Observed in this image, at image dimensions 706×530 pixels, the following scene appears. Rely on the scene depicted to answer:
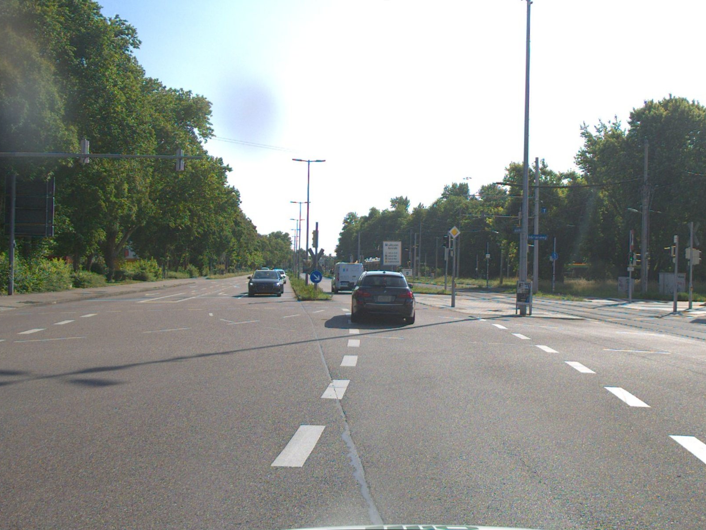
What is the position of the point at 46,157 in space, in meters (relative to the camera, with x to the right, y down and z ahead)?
(-11.04, -3.69, 26.18)

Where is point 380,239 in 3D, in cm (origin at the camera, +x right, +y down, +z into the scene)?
(291, -256, 7442)

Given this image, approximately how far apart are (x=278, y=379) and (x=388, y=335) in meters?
7.46

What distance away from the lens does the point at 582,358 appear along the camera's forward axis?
1345 cm

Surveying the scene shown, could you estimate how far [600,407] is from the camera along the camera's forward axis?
8.36m

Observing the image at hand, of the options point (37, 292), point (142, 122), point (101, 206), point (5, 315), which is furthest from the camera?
point (101, 206)

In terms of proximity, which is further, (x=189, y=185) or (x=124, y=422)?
(x=189, y=185)

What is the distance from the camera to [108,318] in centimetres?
2308

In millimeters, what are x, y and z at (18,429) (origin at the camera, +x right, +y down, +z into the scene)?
(-3245, 1517, 7084)

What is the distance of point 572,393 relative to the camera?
9.44 metres

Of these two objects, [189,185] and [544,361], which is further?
[189,185]

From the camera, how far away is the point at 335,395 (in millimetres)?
8913

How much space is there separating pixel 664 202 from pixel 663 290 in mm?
20835

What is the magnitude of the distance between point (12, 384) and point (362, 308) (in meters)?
10.9

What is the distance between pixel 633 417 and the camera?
311 inches

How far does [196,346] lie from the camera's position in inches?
573

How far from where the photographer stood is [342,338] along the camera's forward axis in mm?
16536

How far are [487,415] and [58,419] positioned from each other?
4.51 m

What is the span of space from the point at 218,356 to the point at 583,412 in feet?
22.9

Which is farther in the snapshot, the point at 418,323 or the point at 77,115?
the point at 77,115

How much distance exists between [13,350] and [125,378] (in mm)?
4883

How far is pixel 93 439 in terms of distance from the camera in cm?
659

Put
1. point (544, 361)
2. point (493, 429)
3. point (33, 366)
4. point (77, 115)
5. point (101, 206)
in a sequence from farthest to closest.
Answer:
point (101, 206)
point (77, 115)
point (544, 361)
point (33, 366)
point (493, 429)
